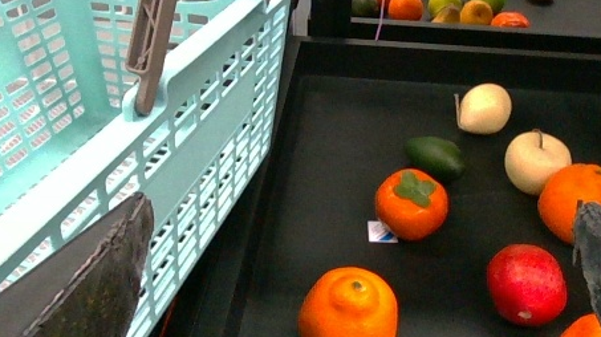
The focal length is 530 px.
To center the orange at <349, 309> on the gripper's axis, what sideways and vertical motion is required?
2.1 cm right, then 31.4 cm down.
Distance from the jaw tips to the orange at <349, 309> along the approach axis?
22.9 cm forward.
